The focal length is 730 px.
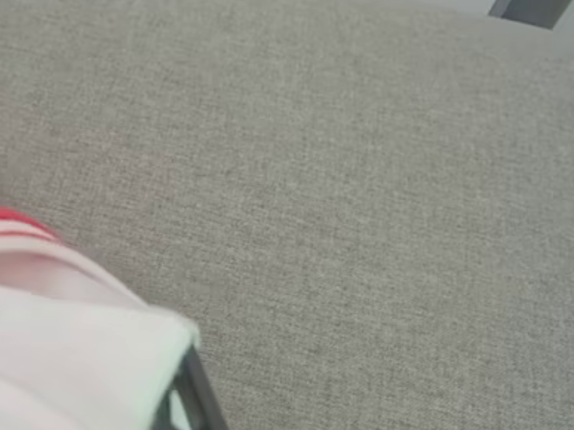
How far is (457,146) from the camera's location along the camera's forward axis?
0.318m

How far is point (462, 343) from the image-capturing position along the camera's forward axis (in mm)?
263

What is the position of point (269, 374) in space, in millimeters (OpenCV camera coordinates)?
(-6, 50, 234)

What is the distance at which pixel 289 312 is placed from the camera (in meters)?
0.249

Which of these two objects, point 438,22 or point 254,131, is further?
point 438,22

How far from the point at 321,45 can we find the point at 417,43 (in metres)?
0.050

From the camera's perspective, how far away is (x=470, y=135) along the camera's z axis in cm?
32.4

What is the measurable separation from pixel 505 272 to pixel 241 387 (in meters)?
0.112

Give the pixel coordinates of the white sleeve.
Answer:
[8, 374]

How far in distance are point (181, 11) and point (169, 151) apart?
88mm

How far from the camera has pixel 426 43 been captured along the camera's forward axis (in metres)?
0.363

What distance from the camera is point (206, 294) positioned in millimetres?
243

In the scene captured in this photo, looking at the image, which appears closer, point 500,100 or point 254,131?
point 254,131

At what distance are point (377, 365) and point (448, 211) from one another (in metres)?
0.075

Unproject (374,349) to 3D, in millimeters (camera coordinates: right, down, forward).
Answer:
(27, 44, 251)

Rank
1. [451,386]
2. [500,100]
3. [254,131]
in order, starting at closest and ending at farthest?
1. [451,386]
2. [254,131]
3. [500,100]

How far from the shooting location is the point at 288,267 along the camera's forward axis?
0.258 m

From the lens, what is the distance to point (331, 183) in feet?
0.937
